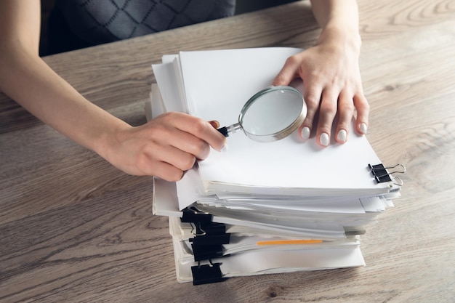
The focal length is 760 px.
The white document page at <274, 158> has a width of 8.2 in.
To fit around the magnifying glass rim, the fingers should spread 3.3 in.
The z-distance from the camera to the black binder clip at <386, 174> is 37.0 in.
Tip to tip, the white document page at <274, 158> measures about 12.1 in.
